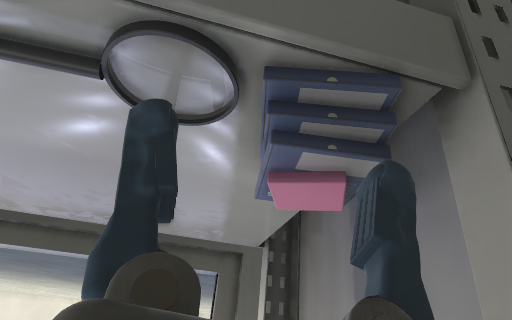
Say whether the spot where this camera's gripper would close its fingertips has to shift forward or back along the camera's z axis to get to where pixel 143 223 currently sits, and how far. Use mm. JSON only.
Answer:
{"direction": "back", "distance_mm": 48}

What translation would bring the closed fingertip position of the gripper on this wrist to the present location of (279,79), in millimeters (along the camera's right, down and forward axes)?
(6, -41, 50)

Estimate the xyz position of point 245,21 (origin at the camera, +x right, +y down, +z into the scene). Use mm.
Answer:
(-5, -68, 155)

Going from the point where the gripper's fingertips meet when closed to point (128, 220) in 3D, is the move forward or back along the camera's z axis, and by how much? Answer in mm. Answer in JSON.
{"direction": "back", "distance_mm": 48}

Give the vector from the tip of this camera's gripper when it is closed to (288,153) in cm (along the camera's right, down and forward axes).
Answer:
(1.3, -0.1, 7.3)

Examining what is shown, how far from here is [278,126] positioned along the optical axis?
190 mm

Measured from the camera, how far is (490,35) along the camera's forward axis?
0.197m

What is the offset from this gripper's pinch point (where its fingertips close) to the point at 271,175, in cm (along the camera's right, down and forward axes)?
(0.4, 1.3, 9.4)

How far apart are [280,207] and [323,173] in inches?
2.24

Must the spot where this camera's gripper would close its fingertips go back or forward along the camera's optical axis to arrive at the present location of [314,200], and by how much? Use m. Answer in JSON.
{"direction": "forward", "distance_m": 0.111}

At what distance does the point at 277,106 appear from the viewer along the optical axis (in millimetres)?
183

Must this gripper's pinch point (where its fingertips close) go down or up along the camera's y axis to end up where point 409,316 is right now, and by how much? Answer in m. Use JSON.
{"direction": "down", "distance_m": 0.040}

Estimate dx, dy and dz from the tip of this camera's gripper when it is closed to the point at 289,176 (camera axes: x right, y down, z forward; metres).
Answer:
(0.016, 0.014, 0.091)

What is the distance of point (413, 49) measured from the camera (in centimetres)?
17.6

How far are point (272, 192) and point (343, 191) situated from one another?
4.9 cm

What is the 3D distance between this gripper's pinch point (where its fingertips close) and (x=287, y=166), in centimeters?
8.9

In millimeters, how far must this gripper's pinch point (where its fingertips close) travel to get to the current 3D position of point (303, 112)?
67

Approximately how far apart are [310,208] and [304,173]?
47mm

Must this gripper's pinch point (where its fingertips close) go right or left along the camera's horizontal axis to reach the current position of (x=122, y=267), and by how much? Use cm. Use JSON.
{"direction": "left", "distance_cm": 3.4}

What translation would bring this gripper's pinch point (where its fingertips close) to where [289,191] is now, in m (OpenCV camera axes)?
(0.017, 0.025, 0.100)
